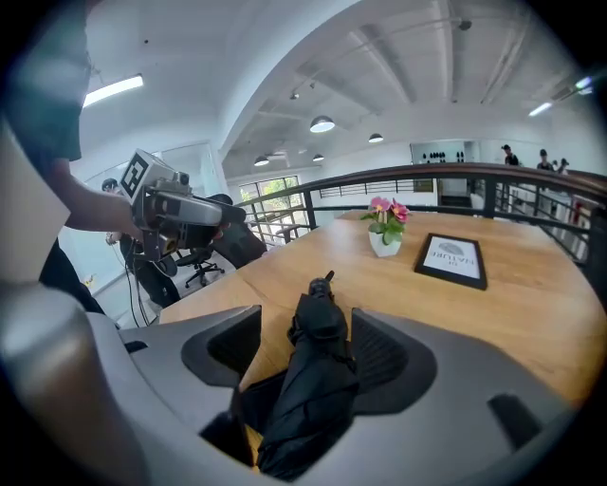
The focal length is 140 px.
Question: Say which is nearer to the lens: pixel (339, 108) or pixel (418, 290).
Answer: pixel (418, 290)

Question: Which of these is closer to the viewer: pixel (207, 121) or pixel (310, 196)?
Answer: pixel (310, 196)

Question: How far does pixel (418, 290) sit from pixel (310, 196) in metres? Roughly is fine.
Answer: around 1.2 m

Question: Estimate the camera's range to pixel (243, 226). Report lengths in metres. Roughly is fine.
Answer: around 1.2 m

Question: Depth estimate for pixel (427, 177), please. Report lengths in metres. Roughly is fine.
Answer: around 0.6 m

Question: What's the distance between pixel (318, 310) and pixel (427, 177) in metres? Roughly is fine.
Answer: around 0.8 m

